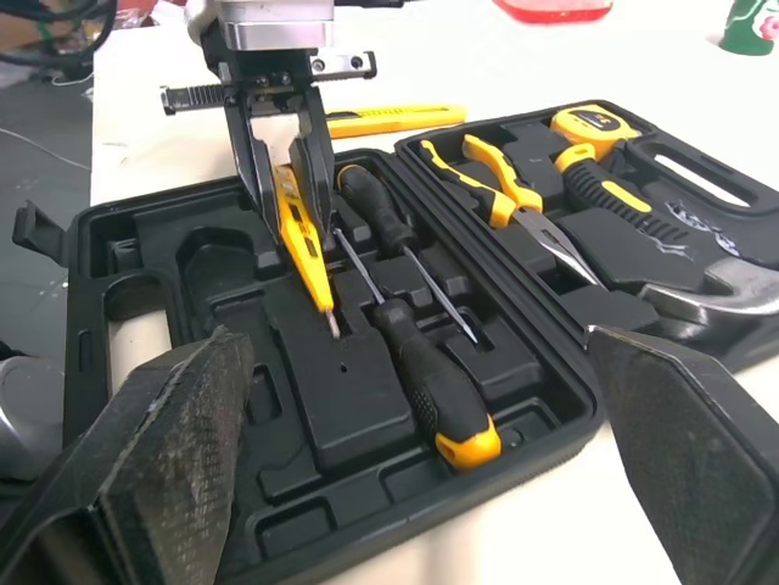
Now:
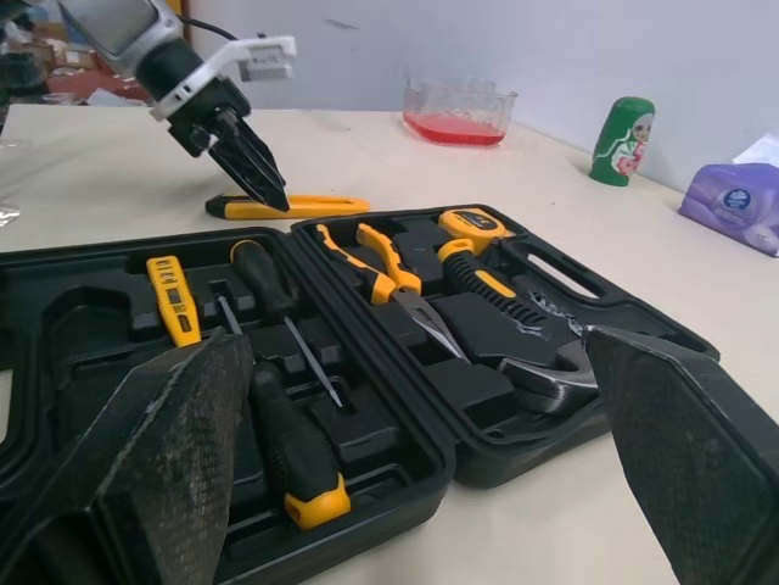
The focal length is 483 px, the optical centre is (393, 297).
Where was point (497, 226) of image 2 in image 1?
[620, 124]
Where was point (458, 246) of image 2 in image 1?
[578, 154]
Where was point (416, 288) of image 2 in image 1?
[538, 206]
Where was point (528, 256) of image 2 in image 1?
[660, 159]
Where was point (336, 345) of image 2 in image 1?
[462, 275]
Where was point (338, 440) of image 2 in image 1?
[480, 377]
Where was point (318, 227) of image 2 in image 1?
[423, 143]
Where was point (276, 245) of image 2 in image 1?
[383, 168]
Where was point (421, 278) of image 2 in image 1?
[541, 194]
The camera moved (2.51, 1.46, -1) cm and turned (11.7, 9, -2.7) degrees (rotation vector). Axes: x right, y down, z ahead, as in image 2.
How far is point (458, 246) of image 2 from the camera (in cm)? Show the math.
Match in image 1: (578, 154)
Lens distortion: small
With the camera's turn undone = (578, 154) rotated by (-11.7, -9, 2.7) degrees = (494, 267)
Disparity in x = 494 - 458 = 36 px
Pixels from centre = 494 - 393 = 101 px
Depth = (focal length * move right - pixels from centre * move ahead) / disparity = (483 * 2.51 - 101 * (-1)) / 36 = (1212.33 - (-101)) / 36 = 1313.33 / 36 = 36.5 cm
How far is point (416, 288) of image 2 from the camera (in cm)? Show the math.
Match in image 1: (538, 206)
Lens distortion: small
With the camera's turn undone = (538, 206) rotated by (-11.7, -9, 2.7) degrees = (458, 312)
Disparity in x = 458 - 416 = 42 px
Pixels from centre = 458 - 393 = 65 px
Depth = (focal length * move right - pixels from centre * move ahead) / disparity = (483 * 2.51 - 65 * (-1)) / 42 = (1212.33 - (-65)) / 42 = 1277.33 / 42 = 30.4 cm
